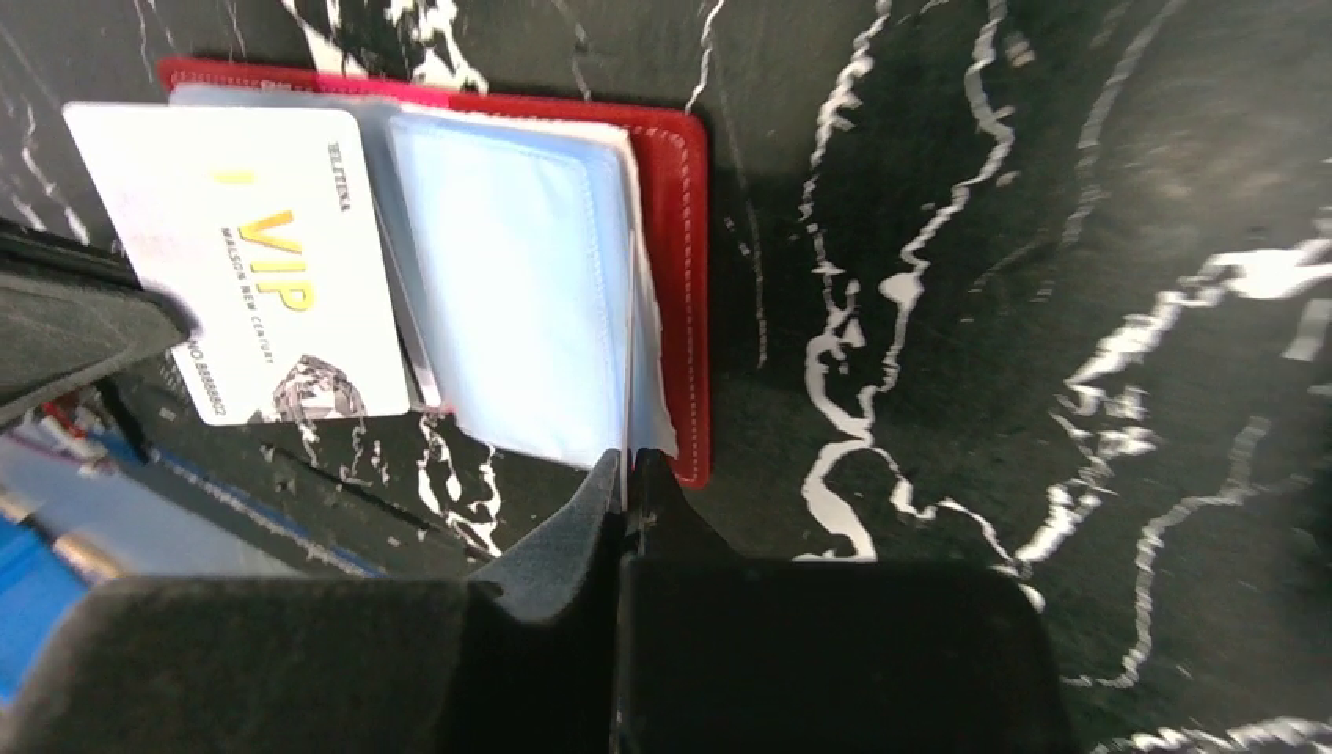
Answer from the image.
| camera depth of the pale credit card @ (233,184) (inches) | 6 |
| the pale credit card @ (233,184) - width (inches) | 2 |
